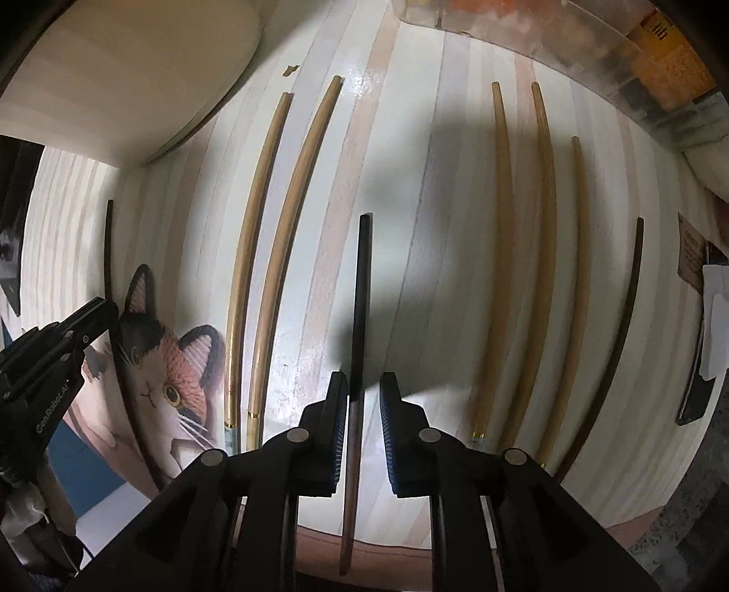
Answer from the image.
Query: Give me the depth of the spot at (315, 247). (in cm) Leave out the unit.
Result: 12.6
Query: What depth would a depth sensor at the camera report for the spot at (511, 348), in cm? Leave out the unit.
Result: 12.0
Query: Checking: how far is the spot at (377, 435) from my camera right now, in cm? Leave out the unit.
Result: 13.1
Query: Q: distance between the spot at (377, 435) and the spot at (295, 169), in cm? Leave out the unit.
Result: 13.7
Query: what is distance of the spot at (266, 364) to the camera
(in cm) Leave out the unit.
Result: 13.3
